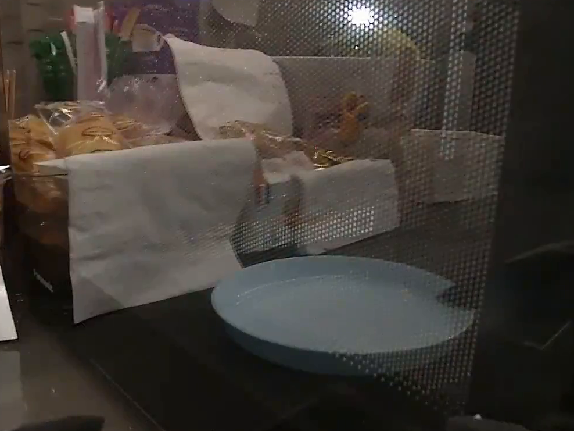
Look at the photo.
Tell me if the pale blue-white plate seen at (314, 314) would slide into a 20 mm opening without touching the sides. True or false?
false

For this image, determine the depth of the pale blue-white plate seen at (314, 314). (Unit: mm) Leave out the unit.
166

